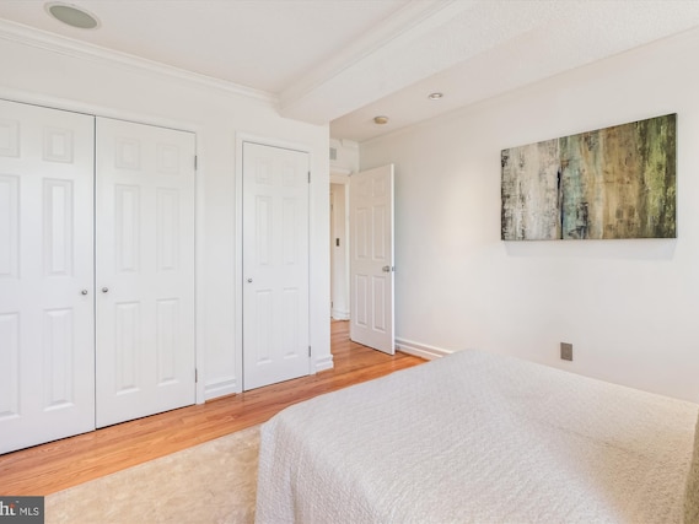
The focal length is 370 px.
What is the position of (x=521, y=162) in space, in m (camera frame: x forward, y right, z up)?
(2.90, 1.36, 0.79)

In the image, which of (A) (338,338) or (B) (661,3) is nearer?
(B) (661,3)

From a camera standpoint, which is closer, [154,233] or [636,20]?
[636,20]

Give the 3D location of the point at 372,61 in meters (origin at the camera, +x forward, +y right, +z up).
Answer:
(2.17, 0.14, 1.18)

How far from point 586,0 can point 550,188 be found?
1.33 m

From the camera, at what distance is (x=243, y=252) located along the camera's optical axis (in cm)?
291

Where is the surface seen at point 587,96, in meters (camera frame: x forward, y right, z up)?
(2.54, 1.65, 1.15)

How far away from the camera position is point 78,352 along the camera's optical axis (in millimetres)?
2280

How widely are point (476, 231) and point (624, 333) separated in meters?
1.33

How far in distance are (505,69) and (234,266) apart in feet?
7.97

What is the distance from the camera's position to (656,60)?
2246mm

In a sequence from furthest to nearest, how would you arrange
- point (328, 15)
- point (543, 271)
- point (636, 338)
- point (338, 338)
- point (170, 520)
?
point (338, 338), point (543, 271), point (636, 338), point (328, 15), point (170, 520)

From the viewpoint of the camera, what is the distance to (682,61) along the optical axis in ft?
7.09

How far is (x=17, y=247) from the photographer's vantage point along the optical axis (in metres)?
2.08

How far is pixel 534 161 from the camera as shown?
282 centimetres

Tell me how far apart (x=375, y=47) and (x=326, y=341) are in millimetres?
2403

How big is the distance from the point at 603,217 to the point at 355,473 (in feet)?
7.92

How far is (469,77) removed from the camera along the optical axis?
2.68 m

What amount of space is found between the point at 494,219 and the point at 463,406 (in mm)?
2220

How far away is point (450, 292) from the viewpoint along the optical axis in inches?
139

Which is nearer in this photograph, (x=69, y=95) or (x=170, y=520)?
(x=170, y=520)

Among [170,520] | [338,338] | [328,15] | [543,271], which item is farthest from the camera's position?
[338,338]

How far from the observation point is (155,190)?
251 centimetres
